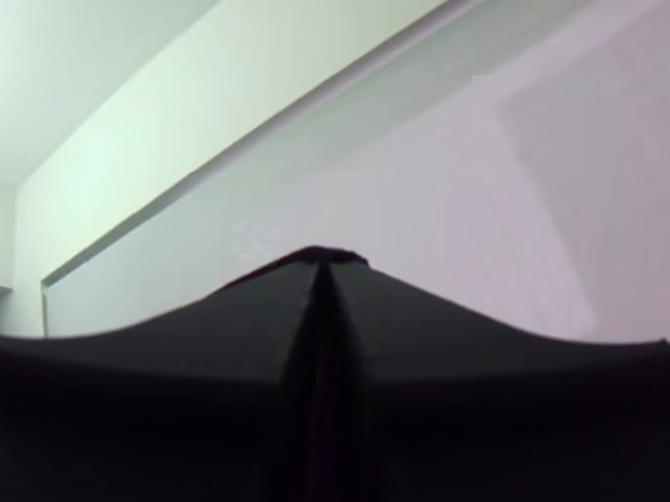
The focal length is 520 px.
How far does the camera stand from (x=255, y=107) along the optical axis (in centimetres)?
95.4

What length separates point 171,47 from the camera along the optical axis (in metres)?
1.151

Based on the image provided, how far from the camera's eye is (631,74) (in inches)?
23.46

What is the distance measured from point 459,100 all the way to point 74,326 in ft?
3.368

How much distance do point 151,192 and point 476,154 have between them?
2.319 feet

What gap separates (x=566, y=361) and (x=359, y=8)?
3.019ft

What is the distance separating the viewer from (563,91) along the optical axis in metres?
0.649

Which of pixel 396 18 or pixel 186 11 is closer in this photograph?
pixel 396 18

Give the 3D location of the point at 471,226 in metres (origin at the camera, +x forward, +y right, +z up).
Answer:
(0.703, 0.188, 0.029)

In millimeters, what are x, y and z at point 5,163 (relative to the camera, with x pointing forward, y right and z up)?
(1410, -1058, 225)

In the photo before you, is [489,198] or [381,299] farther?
[489,198]

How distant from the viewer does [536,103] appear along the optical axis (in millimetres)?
670

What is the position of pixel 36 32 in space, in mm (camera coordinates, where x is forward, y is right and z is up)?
(998, -713, 480)

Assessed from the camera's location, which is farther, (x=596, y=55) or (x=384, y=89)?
(x=384, y=89)

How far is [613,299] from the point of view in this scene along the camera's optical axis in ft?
1.916

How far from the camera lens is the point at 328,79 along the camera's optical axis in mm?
866

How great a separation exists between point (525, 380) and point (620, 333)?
635 mm

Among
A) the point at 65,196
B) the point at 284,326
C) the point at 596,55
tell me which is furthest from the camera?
the point at 65,196

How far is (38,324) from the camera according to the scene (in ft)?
4.208

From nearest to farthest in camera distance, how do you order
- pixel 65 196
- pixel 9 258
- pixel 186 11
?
pixel 186 11, pixel 65 196, pixel 9 258

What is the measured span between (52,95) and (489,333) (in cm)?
143.8

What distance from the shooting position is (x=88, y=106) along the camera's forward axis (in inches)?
50.07
